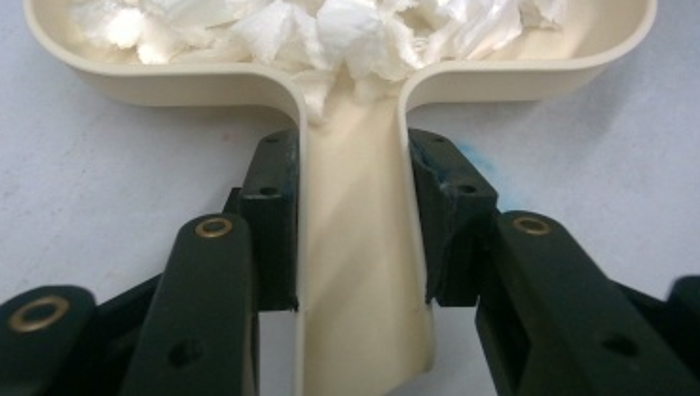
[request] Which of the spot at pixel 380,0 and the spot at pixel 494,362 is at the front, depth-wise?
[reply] spot at pixel 494,362
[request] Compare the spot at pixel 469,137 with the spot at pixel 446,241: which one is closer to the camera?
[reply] spot at pixel 446,241
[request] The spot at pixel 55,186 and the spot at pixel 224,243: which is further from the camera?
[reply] spot at pixel 55,186
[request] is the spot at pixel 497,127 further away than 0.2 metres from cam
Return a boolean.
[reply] False
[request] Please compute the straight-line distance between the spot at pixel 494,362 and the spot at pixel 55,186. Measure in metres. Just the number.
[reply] 0.130
